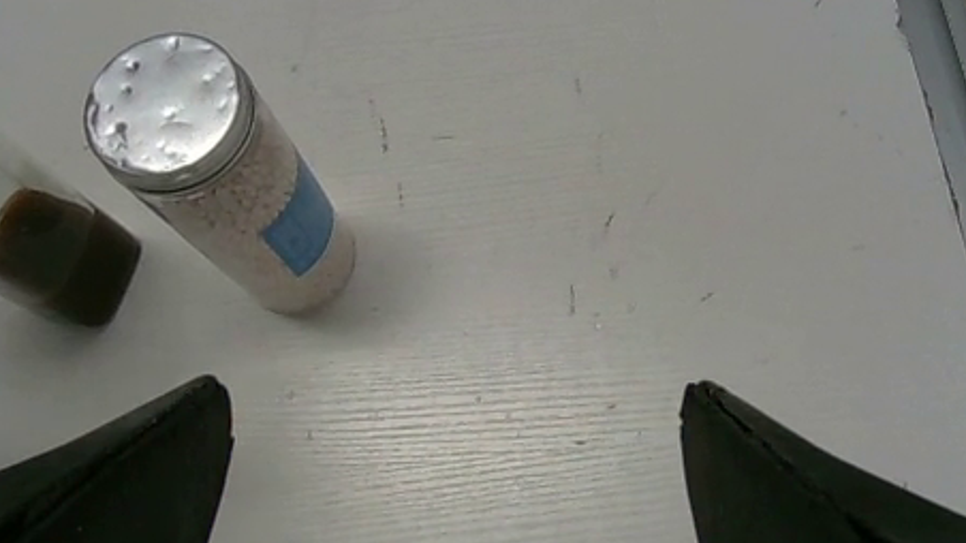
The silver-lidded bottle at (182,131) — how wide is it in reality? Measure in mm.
54
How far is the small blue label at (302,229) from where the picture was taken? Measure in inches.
13.9
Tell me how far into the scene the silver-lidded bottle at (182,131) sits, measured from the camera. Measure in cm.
28.1
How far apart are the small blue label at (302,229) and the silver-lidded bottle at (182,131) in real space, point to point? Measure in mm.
80
